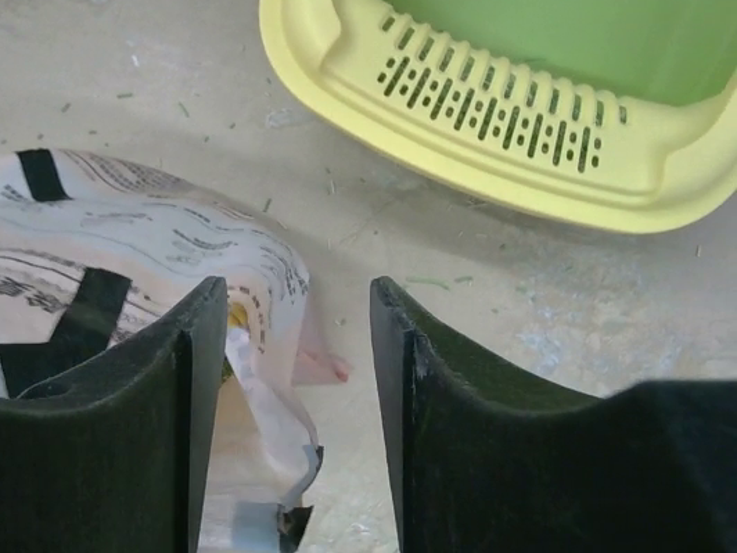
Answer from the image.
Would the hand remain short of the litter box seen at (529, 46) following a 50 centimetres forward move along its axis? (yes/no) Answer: no
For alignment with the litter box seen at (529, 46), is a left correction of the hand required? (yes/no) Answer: no
